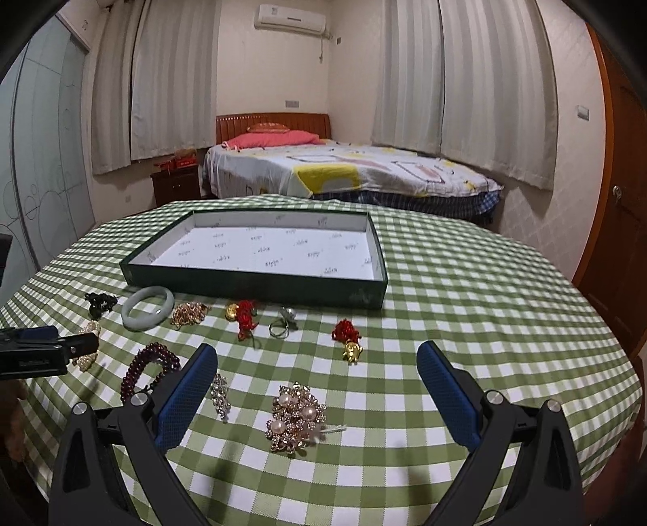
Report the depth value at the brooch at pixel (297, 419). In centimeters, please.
13.8 cm.
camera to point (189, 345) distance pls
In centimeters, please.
19.5 cm.
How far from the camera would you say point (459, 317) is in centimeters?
23.0 cm.
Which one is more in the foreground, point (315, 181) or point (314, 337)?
Point (314, 337).
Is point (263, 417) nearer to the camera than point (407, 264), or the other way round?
Point (263, 417).
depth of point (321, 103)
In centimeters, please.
251.8 cm.
